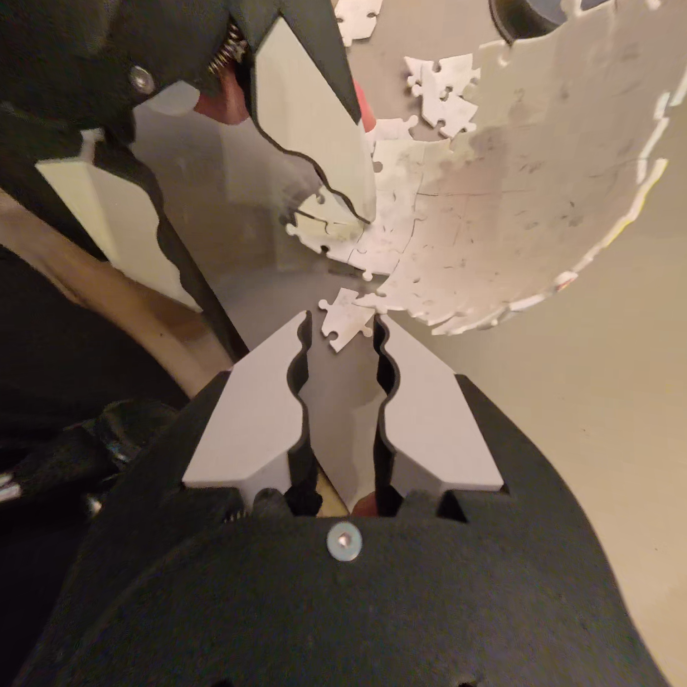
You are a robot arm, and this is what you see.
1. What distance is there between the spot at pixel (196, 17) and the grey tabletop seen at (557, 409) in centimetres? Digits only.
21.9
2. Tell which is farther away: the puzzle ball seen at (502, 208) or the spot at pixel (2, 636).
puzzle ball seen at (502, 208)
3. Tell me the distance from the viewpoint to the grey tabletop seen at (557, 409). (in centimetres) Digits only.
16.2
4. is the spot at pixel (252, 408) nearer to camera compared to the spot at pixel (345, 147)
yes
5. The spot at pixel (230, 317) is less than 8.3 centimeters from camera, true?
no
